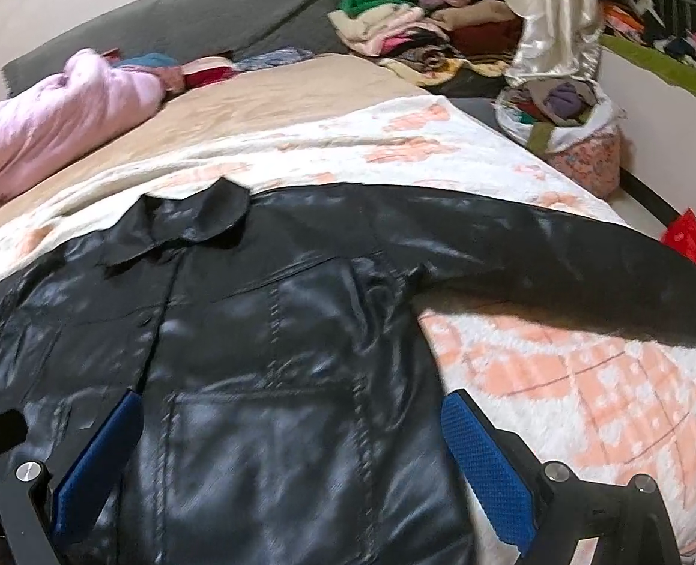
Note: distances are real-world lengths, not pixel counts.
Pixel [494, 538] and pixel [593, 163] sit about 144cm from each other.
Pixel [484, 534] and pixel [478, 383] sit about 10cm from each other.
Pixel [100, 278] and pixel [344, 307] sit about 28cm from each other.
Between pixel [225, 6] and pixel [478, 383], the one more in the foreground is pixel [478, 383].
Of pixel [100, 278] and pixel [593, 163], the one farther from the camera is pixel [593, 163].
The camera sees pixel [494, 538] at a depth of 16cm.
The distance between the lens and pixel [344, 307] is 27cm.
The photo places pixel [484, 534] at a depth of 16cm.
